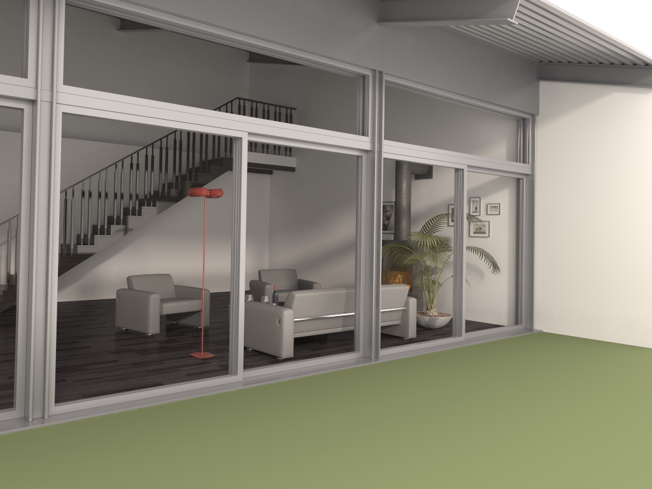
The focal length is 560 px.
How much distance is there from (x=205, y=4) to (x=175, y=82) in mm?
8617

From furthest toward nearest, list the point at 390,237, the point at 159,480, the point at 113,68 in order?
the point at 113,68, the point at 390,237, the point at 159,480

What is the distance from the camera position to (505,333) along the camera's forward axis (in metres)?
7.59

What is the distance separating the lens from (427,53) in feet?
21.3

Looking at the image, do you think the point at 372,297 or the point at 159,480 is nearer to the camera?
the point at 159,480

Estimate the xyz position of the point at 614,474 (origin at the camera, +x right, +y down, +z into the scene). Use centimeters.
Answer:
(163, 142, 319)

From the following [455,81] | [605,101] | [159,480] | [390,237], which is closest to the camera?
[159,480]

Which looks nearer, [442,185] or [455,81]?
[455,81]

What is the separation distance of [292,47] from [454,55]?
8.02ft

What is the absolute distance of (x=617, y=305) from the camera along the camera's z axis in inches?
283

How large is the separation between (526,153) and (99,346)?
6.16 m

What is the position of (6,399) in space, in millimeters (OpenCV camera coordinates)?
(-2486, 1374, 4383)

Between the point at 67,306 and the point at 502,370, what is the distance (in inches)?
292

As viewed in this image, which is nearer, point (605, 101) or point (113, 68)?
point (605, 101)

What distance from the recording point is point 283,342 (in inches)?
230

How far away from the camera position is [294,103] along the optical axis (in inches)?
496

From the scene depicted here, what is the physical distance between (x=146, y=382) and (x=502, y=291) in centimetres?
551

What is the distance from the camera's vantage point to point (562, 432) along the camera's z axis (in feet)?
12.7

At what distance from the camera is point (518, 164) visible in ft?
25.6

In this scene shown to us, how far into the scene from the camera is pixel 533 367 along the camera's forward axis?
5776 mm

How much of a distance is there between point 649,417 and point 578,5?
5700mm

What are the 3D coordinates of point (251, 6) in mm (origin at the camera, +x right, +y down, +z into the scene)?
(-658, -1906, 4965)

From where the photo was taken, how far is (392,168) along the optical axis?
10.3 metres
